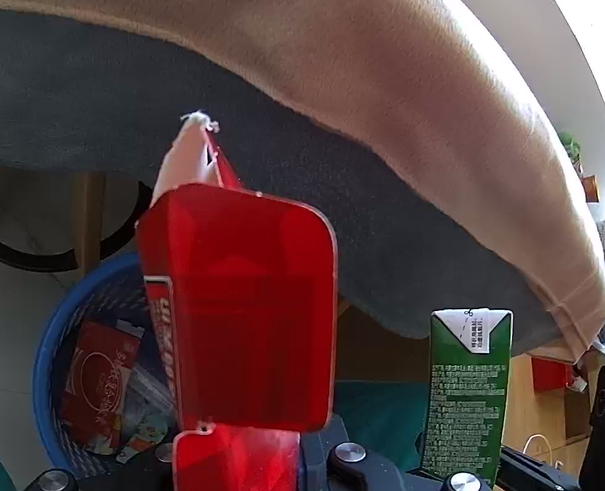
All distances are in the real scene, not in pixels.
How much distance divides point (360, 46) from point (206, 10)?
6.5cm

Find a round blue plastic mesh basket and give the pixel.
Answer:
[61,338]

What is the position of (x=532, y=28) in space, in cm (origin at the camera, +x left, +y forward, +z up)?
(-44.3, 52.7, 41.8)

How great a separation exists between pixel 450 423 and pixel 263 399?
0.429 ft

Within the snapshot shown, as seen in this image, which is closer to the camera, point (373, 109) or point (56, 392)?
point (373, 109)

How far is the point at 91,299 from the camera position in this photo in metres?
0.26

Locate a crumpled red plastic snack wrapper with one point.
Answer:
(239, 319)

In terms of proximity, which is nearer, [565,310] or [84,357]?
[565,310]

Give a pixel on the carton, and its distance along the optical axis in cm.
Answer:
(468, 387), 15.3 cm

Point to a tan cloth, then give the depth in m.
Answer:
(194,8), 0.128 m

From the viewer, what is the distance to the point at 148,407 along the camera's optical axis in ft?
1.46

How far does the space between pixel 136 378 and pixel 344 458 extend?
1.498 feet

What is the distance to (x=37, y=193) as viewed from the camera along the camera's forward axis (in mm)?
586

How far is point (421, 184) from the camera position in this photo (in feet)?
0.68

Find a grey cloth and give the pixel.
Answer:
(41, 93)

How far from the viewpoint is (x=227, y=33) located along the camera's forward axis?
0.14 meters

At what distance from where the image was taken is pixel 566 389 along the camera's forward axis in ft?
3.05

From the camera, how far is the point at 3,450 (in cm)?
39.9

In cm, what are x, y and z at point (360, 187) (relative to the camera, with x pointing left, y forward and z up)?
(-3.7, 23.8, 3.8)

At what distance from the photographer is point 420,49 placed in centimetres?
14.3

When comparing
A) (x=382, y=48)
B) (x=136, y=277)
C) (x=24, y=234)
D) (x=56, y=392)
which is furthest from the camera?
(x=24, y=234)

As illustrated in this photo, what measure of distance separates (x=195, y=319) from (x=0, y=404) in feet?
2.12
